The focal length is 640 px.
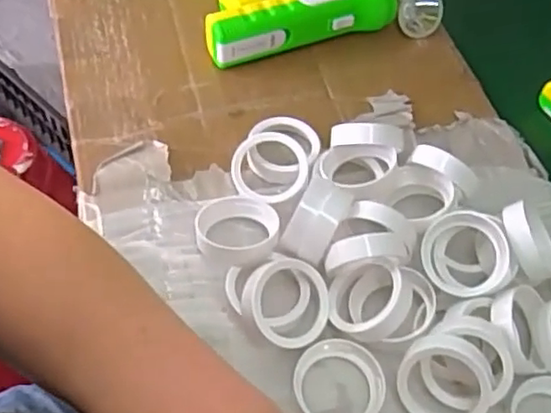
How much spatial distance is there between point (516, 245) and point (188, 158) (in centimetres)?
23.1

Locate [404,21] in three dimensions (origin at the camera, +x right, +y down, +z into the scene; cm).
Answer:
(11.4, -16.3, 54.8)

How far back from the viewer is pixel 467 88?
0.509m

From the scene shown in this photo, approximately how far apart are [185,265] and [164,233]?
0.030 metres

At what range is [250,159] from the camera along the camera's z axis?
0.455m

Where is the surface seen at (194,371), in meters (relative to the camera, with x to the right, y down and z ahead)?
(-0.035, 0.072, 0.284)

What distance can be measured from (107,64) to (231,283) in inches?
8.72

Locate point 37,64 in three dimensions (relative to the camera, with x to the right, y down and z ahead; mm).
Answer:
(-440, -265, 1209)

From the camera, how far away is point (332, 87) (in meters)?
0.510

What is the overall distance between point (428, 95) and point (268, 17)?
0.142m

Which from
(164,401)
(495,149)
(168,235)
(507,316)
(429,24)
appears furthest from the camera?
(429,24)

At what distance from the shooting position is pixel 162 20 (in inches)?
21.14

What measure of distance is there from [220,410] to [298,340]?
0.380 feet

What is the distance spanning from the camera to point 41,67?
119.9 cm

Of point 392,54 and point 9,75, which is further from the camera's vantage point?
point 9,75

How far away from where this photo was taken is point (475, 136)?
0.483 meters

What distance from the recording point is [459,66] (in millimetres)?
521

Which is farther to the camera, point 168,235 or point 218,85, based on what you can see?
point 218,85

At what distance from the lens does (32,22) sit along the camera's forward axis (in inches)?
50.06

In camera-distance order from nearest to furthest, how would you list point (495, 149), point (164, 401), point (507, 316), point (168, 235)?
1. point (164, 401)
2. point (507, 316)
3. point (168, 235)
4. point (495, 149)

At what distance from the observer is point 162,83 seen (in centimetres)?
49.8

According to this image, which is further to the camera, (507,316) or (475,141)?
(475,141)
